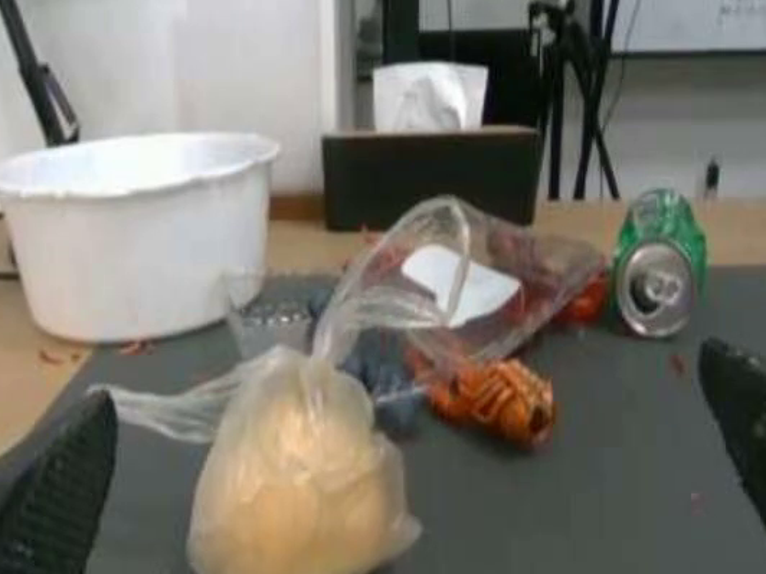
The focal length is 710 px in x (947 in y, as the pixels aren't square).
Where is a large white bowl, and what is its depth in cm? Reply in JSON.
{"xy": [131, 229], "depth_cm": 47.9}
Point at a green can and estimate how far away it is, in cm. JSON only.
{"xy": [660, 251], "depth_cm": 48.3}
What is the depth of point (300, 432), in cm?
27.8
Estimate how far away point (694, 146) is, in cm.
273.7
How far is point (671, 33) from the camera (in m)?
2.417
